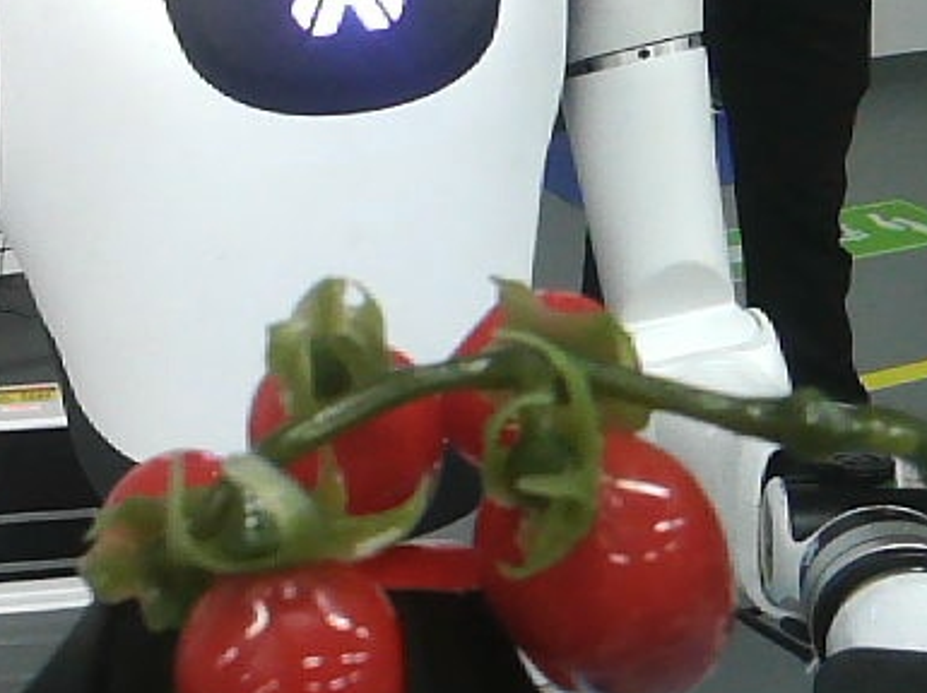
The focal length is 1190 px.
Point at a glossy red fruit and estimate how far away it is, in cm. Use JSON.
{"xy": [624, 619], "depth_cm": 9.4}
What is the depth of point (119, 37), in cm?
53.3
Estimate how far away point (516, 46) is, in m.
0.588
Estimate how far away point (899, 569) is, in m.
0.414
